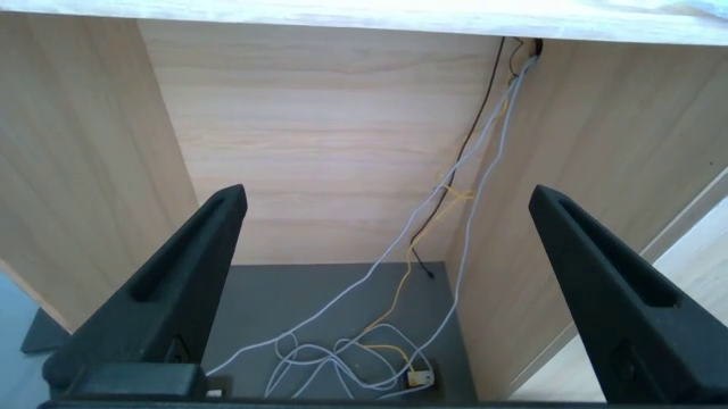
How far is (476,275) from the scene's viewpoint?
102.0 cm

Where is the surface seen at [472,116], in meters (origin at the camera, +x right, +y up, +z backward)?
(0.246, 0.226, -0.875)

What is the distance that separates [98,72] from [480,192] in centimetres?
82.1

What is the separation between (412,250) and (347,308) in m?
0.267

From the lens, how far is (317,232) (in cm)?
112.7

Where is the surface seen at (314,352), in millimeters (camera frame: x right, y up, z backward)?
(-135, -372, -1051)

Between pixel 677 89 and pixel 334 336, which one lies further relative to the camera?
pixel 334 336

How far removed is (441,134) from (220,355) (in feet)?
2.644

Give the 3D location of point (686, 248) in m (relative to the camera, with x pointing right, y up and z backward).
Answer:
(0.383, -0.038, -0.462)

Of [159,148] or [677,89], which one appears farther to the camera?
[159,148]

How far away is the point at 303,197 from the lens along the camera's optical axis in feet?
3.352

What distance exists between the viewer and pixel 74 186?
0.519m

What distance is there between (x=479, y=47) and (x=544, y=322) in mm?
546

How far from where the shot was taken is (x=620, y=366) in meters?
0.090

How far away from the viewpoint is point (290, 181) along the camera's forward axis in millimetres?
978

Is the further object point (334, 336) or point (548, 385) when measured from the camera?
point (334, 336)

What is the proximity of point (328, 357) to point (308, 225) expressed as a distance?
14.31 inches

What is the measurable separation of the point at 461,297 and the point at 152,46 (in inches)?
38.02

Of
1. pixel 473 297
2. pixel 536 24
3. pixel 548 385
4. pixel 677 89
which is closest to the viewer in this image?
pixel 536 24

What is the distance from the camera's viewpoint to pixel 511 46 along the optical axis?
2.484 feet

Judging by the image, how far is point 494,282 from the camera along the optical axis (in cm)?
92.2

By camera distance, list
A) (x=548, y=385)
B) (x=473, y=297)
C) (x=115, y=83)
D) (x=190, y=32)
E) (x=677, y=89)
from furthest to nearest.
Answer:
1. (x=473, y=297)
2. (x=548, y=385)
3. (x=190, y=32)
4. (x=115, y=83)
5. (x=677, y=89)

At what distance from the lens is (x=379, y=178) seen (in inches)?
39.20
